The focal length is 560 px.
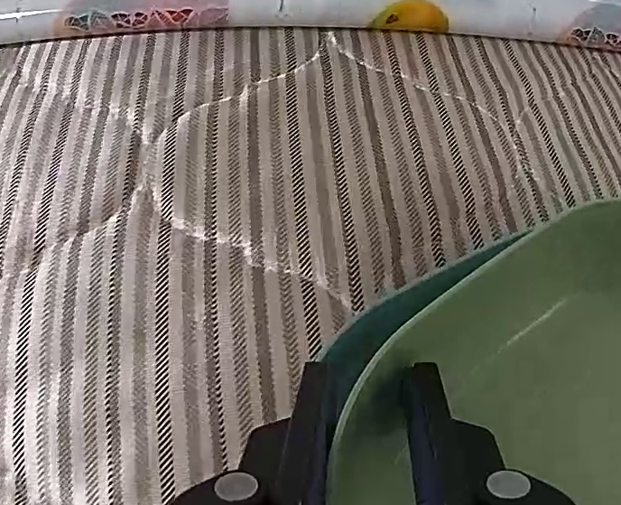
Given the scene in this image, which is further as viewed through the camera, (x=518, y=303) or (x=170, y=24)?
(x=170, y=24)

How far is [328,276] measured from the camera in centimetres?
18.6

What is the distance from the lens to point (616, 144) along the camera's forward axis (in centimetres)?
23.1

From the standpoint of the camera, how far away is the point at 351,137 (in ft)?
0.71

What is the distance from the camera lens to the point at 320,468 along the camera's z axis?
0.09m

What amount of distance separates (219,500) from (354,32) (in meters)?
0.22

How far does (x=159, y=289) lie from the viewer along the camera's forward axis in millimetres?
178

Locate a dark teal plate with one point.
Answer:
[423, 298]

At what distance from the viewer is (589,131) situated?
0.767ft

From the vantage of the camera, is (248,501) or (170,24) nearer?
(248,501)

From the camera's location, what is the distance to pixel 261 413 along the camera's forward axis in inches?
6.36

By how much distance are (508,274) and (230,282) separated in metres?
0.09

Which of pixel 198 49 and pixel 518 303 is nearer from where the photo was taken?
pixel 518 303

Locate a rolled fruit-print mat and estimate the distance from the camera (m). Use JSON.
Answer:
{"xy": [288, 14], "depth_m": 0.233}

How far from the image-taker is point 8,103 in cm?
21.2

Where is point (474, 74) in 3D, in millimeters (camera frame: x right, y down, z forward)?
(76, -84, 244)

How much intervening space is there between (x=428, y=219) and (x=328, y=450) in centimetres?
12.2

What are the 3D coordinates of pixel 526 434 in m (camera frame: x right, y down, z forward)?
(0.058, 0.050, 0.137)

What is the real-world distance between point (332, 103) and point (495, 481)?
0.18m
